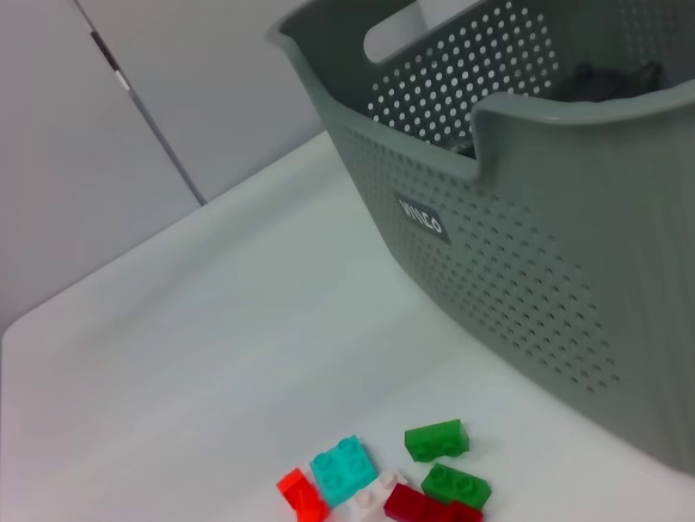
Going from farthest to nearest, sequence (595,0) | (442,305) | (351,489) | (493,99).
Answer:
1. (595,0)
2. (442,305)
3. (351,489)
4. (493,99)

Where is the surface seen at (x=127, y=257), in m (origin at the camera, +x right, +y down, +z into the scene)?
(-0.237, -0.004, 0.787)

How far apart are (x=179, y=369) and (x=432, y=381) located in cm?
22.5

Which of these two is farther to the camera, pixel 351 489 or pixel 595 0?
pixel 595 0

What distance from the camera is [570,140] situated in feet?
0.741

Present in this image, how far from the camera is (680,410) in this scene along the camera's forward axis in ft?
0.933

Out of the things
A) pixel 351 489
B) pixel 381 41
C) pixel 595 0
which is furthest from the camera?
pixel 381 41

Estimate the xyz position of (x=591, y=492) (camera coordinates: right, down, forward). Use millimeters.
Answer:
(115, 109, 341)

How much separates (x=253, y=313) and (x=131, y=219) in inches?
10.80

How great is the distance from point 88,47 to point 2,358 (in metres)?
0.316

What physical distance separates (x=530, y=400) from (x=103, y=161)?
1.770 feet

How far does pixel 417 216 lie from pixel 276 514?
7.31 inches

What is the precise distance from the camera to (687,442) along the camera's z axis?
0.976 feet

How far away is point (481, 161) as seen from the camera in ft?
0.892

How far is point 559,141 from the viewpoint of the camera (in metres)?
0.230

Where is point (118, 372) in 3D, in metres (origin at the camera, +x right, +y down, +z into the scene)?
(-0.189, 0.092, 0.606)

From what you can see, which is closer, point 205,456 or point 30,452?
point 205,456

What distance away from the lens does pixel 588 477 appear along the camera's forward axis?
347mm

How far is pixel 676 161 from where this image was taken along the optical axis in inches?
8.34

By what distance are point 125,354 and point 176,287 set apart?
0.284ft

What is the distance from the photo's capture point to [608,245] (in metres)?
0.248

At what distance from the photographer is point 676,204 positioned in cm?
22.2

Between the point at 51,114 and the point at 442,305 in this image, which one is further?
the point at 51,114
